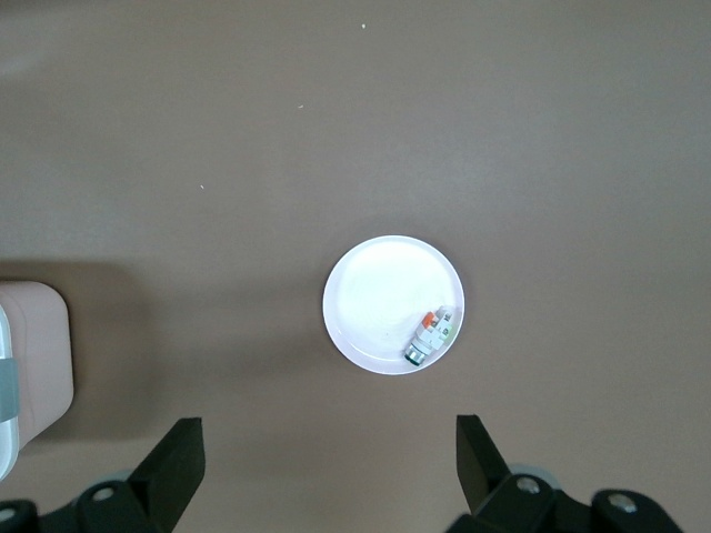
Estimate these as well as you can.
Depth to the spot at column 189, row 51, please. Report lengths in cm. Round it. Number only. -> 55
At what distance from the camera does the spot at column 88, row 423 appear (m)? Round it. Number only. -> 0.60
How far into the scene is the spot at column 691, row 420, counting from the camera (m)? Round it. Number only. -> 0.58
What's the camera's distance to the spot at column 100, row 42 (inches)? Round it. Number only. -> 22
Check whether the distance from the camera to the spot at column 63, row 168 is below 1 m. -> Yes.
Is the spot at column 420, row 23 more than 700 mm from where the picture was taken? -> No.
